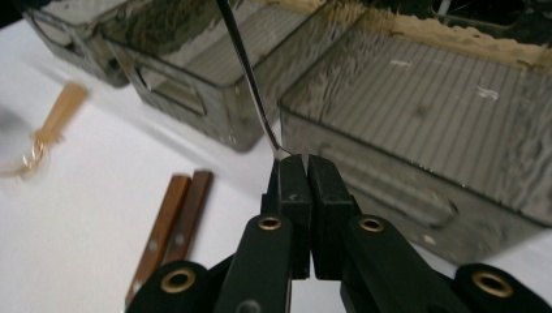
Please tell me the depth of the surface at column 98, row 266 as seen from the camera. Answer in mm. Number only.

204

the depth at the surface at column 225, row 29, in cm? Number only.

37.3

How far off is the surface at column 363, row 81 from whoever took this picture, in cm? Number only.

29.8

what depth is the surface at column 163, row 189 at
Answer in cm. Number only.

23.9

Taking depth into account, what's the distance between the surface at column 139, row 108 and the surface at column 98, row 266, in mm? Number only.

164

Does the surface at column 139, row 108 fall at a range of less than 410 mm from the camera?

yes

